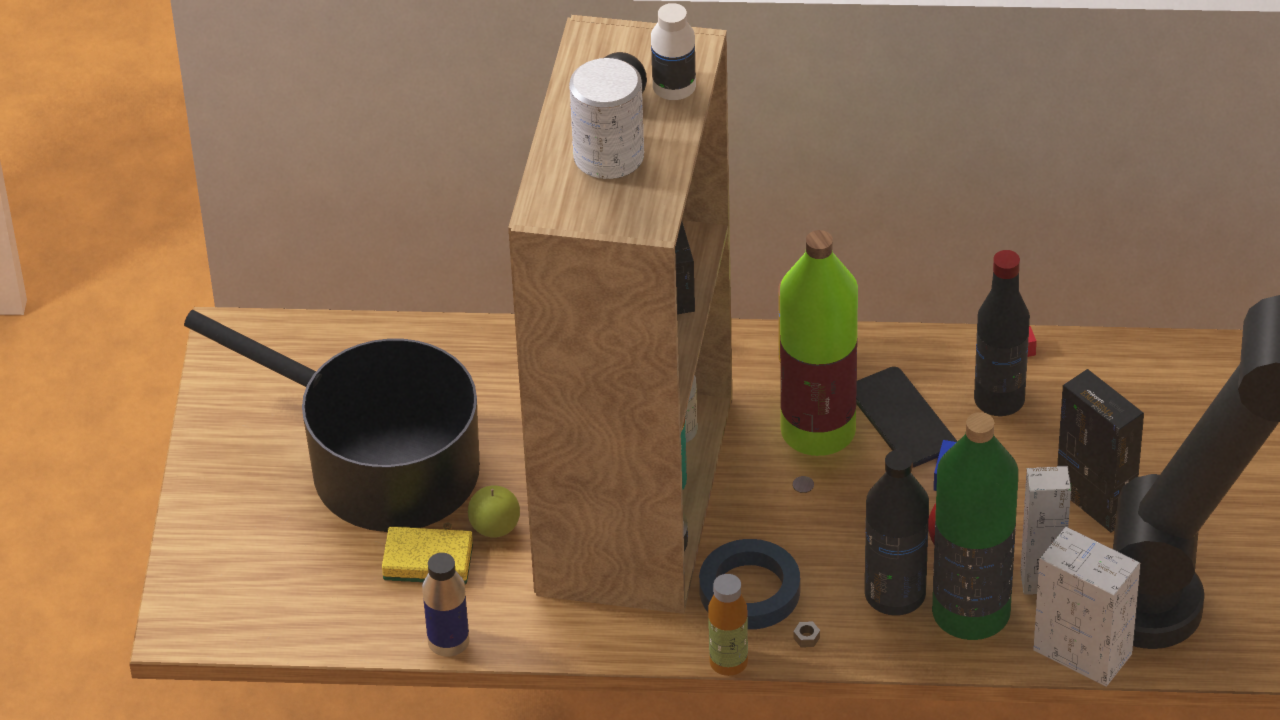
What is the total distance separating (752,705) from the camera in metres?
5.388

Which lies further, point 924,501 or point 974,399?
point 974,399

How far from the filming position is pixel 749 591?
4730 millimetres

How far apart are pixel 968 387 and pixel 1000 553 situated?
1.314 feet

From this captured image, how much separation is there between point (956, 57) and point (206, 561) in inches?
41.38

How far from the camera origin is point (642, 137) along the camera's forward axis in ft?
14.270

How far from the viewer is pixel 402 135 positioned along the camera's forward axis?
5.050m

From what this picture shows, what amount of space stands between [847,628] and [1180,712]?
828 mm

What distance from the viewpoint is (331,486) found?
4788 mm

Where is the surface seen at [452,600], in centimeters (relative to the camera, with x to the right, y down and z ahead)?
(-20.6, 26.4, 461.0)

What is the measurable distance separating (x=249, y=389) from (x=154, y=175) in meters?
1.191

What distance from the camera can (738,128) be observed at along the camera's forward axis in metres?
5.010

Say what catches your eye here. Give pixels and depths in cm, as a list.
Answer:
- pot (380, 426): 491.3 cm
- bottle (975, 533): 454.1 cm

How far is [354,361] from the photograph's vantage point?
191.44 inches

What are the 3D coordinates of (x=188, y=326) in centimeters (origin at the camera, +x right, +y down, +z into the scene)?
(-52.3, -3.9, 485.3)

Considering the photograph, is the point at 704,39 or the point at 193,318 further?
the point at 193,318

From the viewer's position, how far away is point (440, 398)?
16.080 ft
